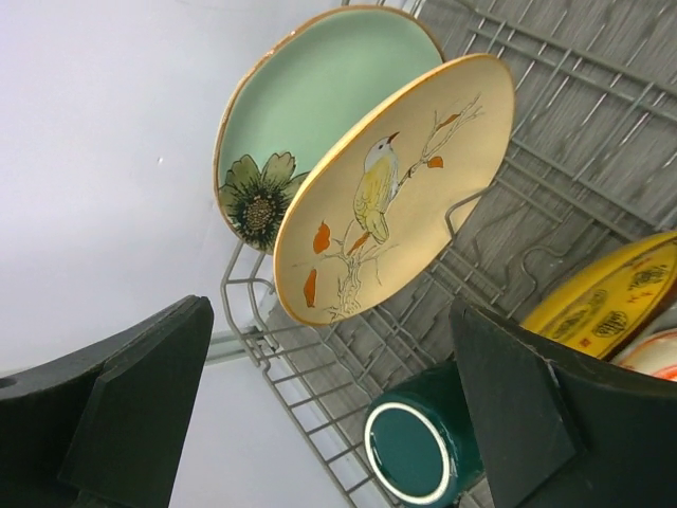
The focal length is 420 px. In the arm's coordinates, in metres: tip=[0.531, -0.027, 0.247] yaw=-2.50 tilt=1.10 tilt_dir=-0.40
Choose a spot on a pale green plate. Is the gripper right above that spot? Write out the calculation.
Pale green plate: at (351, 57)
Where the gripper would land: (542, 279)
Error right in the image ≈ -0.072 m
Error up in the image ≈ 0.144 m
Image right, in the arm's axes = (cos(yaw), sin(yaw)) = (cos(-2.50), sin(-2.50)) = (-0.801, -0.598)
Image up, in the arm's axes = (-sin(yaw), cos(yaw)) = (0.598, -0.801)
Move = error right · image right + error up · image up = -0.072 · (-0.801, -0.598) + 0.144 · (0.598, -0.801) = (0.144, -0.072) m
Goal = tip + move = (0.531, -0.027) + (0.144, -0.072) = (0.675, -0.099) m
Distance to move = √(0.144² + (-0.072)²) = 0.161 m
Lined up (within 0.02 m)? 0.161 ≥ 0.02, so no
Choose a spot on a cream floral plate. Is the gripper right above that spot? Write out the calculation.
Cream floral plate: at (363, 228)
Where the gripper would land: (542, 279)
Error right in the image ≈ -0.080 m
Error up in the image ≈ 0.037 m
Image right, in the arm's axes = (cos(yaw), sin(yaw)) = (cos(-2.50), sin(-2.50)) = (-0.801, -0.598)
Image up, in the arm's axes = (-sin(yaw), cos(yaw)) = (0.598, -0.801)
Move = error right · image right + error up · image up = -0.080 · (-0.801, -0.598) + 0.037 · (0.598, -0.801) = (0.086, 0.018) m
Goal = tip + move = (0.531, -0.027) + (0.086, 0.018) = (0.617, -0.009) m
Distance to move = √(0.086² + 0.018²) = 0.088 m
Lined up (within 0.02 m)? 0.088 ≥ 0.02, so no
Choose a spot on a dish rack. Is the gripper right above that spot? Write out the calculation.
Dish rack: at (584, 185)
Where the gripper would land: (542, 279)
Error right in the image ≈ 0.029 m
Error up in the image ≈ 0.067 m
Image right, in the arm's axes = (cos(yaw), sin(yaw)) = (cos(-2.50), sin(-2.50)) = (-0.801, -0.598)
Image up, in the arm's axes = (-sin(yaw), cos(yaw)) = (0.598, -0.801)
Move = error right · image right + error up · image up = 0.029 · (-0.801, -0.598) + 0.067 · (0.598, -0.801) = (0.017, -0.071) m
Goal = tip + move = (0.531, -0.027) + (0.017, -0.071) = (0.548, -0.098) m
Distance to move = √(0.017² + (-0.071)²) = 0.073 m
Lined up (within 0.02 m)? 0.073 ≥ 0.02, so no
